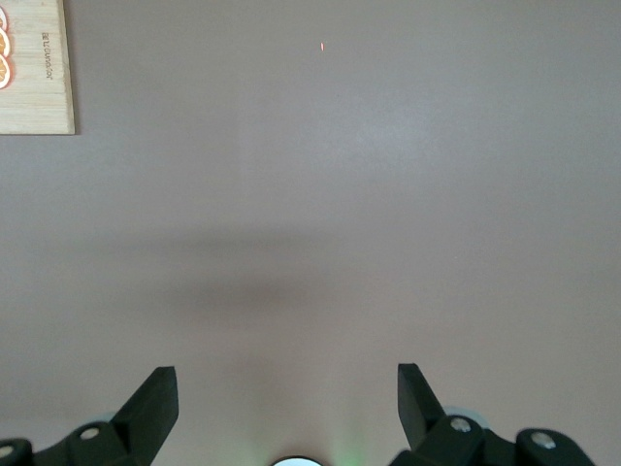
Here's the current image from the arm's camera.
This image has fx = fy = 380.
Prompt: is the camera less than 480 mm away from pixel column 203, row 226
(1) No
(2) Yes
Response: (1) No

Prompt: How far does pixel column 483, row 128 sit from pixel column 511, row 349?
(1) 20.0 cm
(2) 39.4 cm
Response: (2) 39.4 cm

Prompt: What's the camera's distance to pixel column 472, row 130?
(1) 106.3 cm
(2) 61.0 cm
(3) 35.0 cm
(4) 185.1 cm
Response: (2) 61.0 cm

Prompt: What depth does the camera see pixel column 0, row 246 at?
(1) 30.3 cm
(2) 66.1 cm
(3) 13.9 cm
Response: (2) 66.1 cm

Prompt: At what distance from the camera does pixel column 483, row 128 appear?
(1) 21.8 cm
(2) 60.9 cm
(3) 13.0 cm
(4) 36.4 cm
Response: (2) 60.9 cm

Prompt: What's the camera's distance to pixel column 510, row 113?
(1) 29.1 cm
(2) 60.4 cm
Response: (2) 60.4 cm

